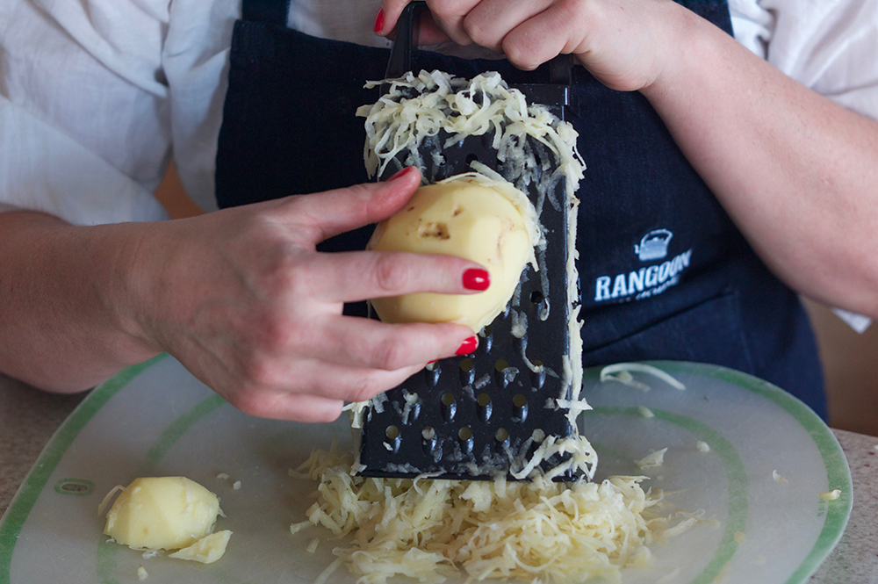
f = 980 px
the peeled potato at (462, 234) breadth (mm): 80
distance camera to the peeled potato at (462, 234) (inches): 16.1
